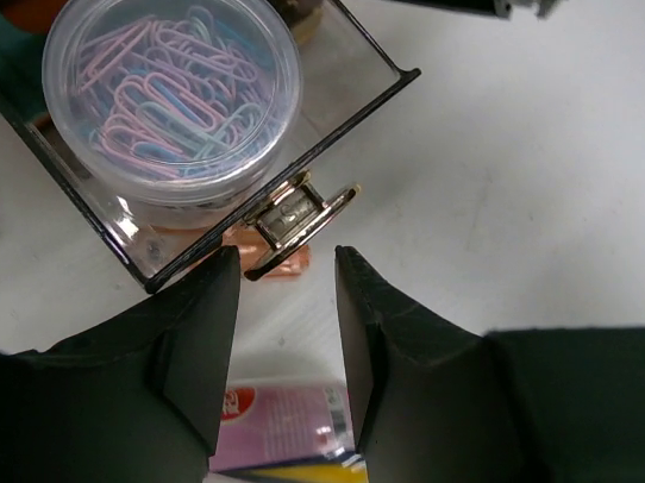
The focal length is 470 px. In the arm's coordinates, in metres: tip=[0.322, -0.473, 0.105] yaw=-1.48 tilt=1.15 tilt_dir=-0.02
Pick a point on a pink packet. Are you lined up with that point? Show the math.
Pink packet: pixel (275, 430)
Where the gripper would land if lowered straight down: (283, 254)
Gap right in the picture ≈ 0.006 m
Gap up in the picture ≈ -0.063 m
Picture right, in the arm's axes = (cos(yaw), sin(yaw)) = (cos(-1.48), sin(-1.48)) = (0.091, -0.996)
Picture up, in the arm's axes = (-sin(yaw), cos(yaw)) = (0.996, 0.091)
Move = gap right · picture right + gap up · picture up = 0.006 · (0.091, -0.996) + (-0.063) · (0.996, 0.091) = (-0.062, -0.012) m
New position = tip + move = (0.322, -0.473) + (-0.062, -0.012) = (0.260, -0.485) m
Distance to move = √((-0.062)² + (-0.012)²) = 0.063 m
Lined up (within 0.02 m)? 0.063 ≥ 0.02, so no
